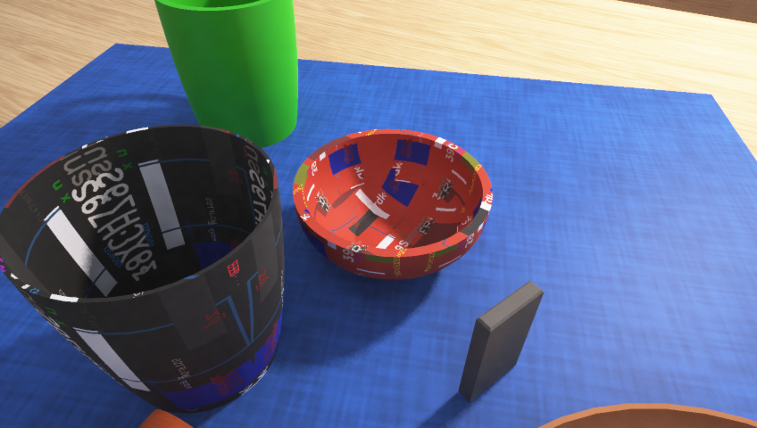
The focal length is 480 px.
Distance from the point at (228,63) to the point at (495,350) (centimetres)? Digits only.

21.7

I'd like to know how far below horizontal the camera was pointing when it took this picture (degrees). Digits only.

43

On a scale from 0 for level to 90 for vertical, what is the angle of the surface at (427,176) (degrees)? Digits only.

55

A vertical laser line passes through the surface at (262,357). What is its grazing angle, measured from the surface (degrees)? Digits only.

10

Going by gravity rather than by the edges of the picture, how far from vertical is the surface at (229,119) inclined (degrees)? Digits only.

6

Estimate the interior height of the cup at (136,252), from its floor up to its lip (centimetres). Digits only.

8.6

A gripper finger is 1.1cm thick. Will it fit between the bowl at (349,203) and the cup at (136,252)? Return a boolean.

True

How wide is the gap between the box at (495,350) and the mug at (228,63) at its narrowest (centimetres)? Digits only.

20.3

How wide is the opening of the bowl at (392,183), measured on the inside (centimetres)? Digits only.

9.0

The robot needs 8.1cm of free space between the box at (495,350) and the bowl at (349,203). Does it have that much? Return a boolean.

False

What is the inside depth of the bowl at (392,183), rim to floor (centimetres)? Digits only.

3.7

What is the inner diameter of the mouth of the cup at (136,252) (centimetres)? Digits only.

8.5

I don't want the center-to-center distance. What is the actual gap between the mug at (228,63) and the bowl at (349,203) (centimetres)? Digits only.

6.6

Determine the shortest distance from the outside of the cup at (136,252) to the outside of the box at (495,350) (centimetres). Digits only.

7.3

